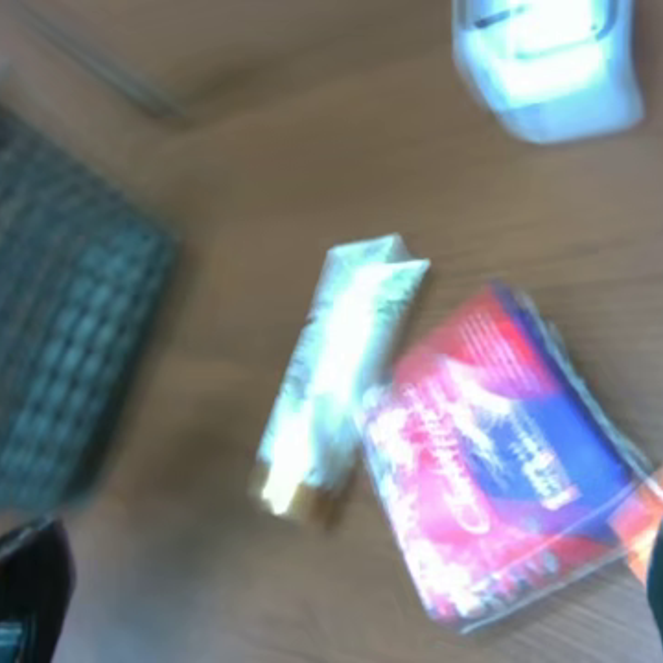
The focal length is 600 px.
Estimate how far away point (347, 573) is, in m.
0.39
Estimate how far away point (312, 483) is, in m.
0.40
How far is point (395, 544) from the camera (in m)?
0.38
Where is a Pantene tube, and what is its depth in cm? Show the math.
Pixel: (372, 275)
Edge pixels: (292, 358), (368, 387)
Size in the image = sqrt((368 - 292)**2 + (387 - 358)**2) = 81 px
True size ~ 6.0 cm
Depth = focal length * true size / size in the image = 600 * 6.0 / 81 = 44.4 cm
